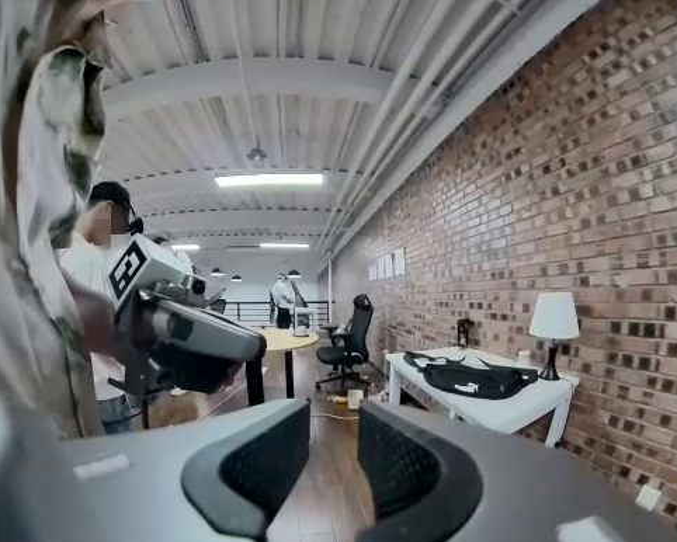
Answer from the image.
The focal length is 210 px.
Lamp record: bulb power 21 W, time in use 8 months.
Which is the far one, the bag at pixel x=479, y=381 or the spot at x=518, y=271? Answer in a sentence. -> Of the bag at pixel x=479, y=381 and the spot at x=518, y=271, the one with the larger depth is the spot at x=518, y=271.
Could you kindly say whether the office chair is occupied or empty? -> Empty
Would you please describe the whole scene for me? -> This is an indoor space with a wooden floor, a brick wall on the right and a white ceiling with exposed beams and pipes. A white table by the wall holds a lamp and a black item with straps, and an office chair stands near a round-ended table further back. Several people are in the room, and a handheld device with a black-and-white marker is visible on the left.
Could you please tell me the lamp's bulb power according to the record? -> 21 W
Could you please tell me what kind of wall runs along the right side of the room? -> A brick wall
